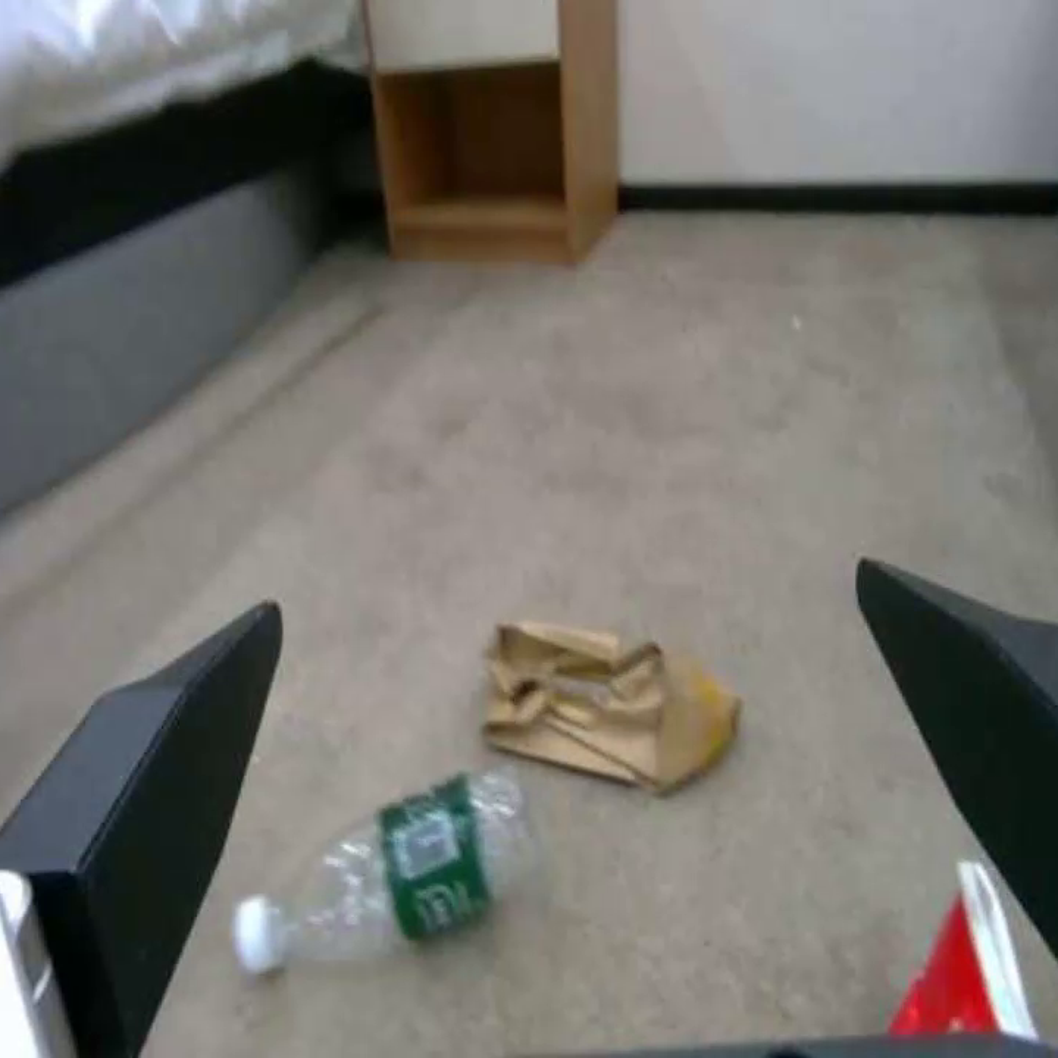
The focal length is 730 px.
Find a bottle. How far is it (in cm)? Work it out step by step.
Location: (413, 872)
Edges: (234, 947), (528, 822)
Apparent size = √((528 − 234)² + (947 − 822)²) = 319 px
Actual size ≈ 17.7 cm
Distance = focal length × actual size / apparent size = 730 × 17.7 / 319 = 40.5 cm
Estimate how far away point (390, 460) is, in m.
0.875
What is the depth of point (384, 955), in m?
0.429
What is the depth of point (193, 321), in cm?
109.7
